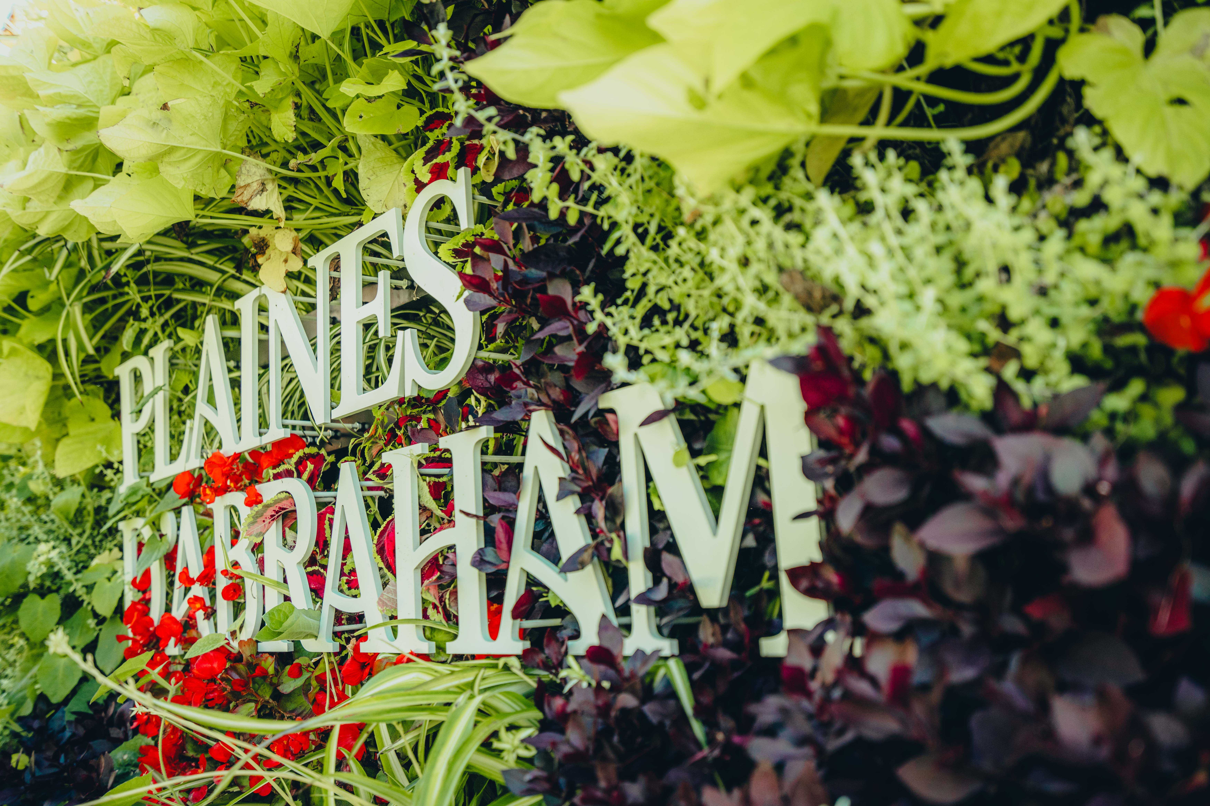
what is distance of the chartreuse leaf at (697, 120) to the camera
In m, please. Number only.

0.418

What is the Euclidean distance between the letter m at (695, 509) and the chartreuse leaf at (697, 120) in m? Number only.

0.284

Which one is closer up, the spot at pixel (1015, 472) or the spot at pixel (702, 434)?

spot at pixel (1015, 472)

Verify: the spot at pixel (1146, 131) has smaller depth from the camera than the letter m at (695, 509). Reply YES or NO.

YES

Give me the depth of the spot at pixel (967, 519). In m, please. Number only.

0.378

